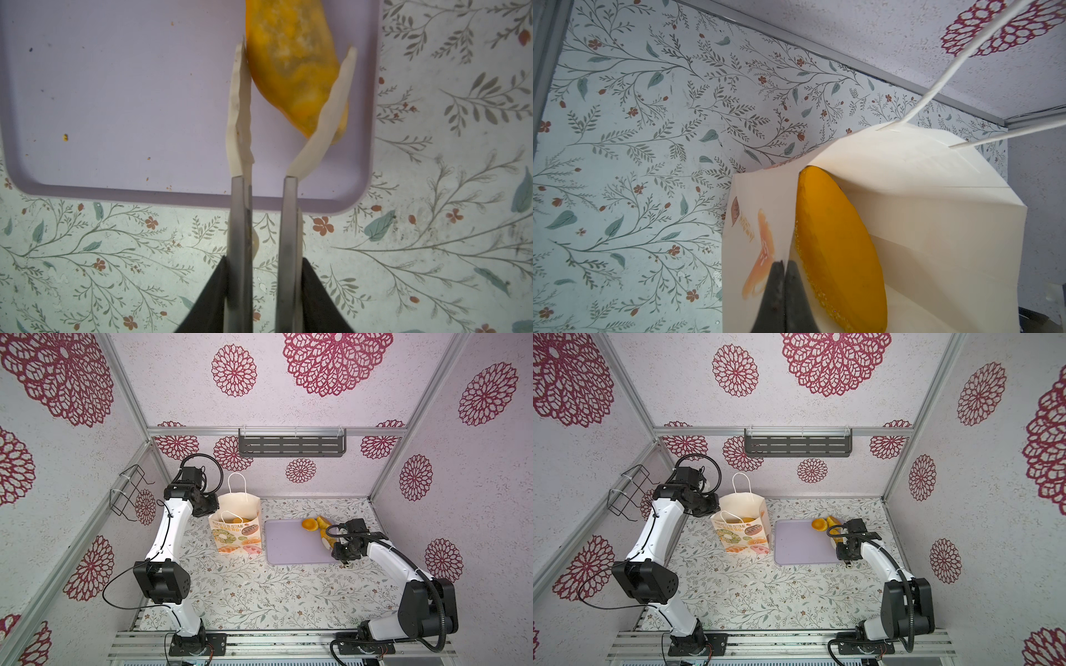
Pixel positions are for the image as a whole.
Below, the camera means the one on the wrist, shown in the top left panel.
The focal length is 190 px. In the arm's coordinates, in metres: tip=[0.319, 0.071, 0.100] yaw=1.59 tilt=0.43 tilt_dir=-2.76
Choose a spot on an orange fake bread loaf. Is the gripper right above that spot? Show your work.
Orange fake bread loaf: pixel (290, 63)
Going straight down, the gripper lands at: (262, 268)
Gap right in the picture ≈ 0.014 m
Gap up in the picture ≈ 0.105 m
Picture right, in the arm's axes = (cos(yaw), sin(yaw)) = (cos(1.59), sin(1.59)) = (-0.019, 1.000)
Picture up, in the arm's axes = (-sin(yaw), cos(yaw)) = (-1.000, -0.019)
Move = gap right × picture right + gap up × picture up = 0.014 × (-0.019, 1.000) + 0.105 × (-1.000, -0.019) = (-0.105, 0.012) m
Goal = tip + move = (0.319, 0.071) + (-0.105, 0.012) = (0.214, 0.083) m
Distance to move = √((-0.105)² + 0.012²) = 0.106 m
Lined up (within 0.02 m)? 0.106 ≥ 0.02, so no
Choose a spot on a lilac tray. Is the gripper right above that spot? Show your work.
Lilac tray: pixel (115, 100)
Going straight down, the gripper lands at: (262, 268)
Gap right in the picture ≈ -0.165 m
Gap up in the picture ≈ 0.103 m
Picture right, in the arm's axes = (cos(yaw), sin(yaw)) = (cos(1.59), sin(1.59)) = (-0.019, 1.000)
Picture up, in the arm's axes = (-sin(yaw), cos(yaw)) = (-1.000, -0.019)
Move = gap right × picture right + gap up × picture up = -0.165 × (-0.019, 1.000) + 0.103 × (-1.000, -0.019) = (-0.100, -0.167) m
Goal = tip + move = (0.319, 0.071) + (-0.100, -0.167) = (0.219, -0.096) m
Distance to move = √((-0.100)² + (-0.167)²) = 0.195 m
Lined up (within 0.02 m)? 0.195 ≥ 0.02, so no
